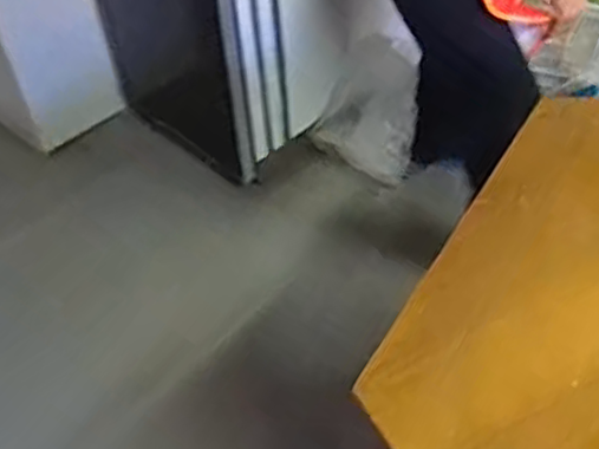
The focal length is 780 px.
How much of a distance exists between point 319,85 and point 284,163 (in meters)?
0.249

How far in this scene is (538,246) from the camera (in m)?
1.027

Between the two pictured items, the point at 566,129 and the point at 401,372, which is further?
the point at 566,129

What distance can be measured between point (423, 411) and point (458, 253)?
240mm

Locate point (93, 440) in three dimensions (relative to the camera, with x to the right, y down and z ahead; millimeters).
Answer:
(-496, 529, 1965)

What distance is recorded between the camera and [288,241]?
7.465 ft

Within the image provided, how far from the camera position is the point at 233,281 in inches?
88.13

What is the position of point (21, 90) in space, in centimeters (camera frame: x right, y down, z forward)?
(-79.9, -38.6, 243.9)

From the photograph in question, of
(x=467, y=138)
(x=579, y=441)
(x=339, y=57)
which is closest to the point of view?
(x=579, y=441)

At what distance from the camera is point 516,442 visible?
2.744 feet

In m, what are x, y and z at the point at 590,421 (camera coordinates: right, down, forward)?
(0.327, 0.221, 0.840)

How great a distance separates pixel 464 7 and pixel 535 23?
152 millimetres

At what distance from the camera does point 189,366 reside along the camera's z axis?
2.106m

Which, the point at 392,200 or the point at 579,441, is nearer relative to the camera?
the point at 579,441

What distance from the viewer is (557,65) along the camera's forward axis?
2.325 meters

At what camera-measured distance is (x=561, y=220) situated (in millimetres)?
1060

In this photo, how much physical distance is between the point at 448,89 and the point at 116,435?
1.194 meters

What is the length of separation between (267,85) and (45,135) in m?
0.812

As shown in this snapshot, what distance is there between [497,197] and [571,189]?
11.1cm

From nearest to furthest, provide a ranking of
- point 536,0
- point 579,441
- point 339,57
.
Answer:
point 579,441, point 536,0, point 339,57

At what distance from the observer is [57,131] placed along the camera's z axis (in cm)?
254.6

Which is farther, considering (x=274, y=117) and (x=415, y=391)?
(x=274, y=117)

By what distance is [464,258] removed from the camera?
1.014 metres
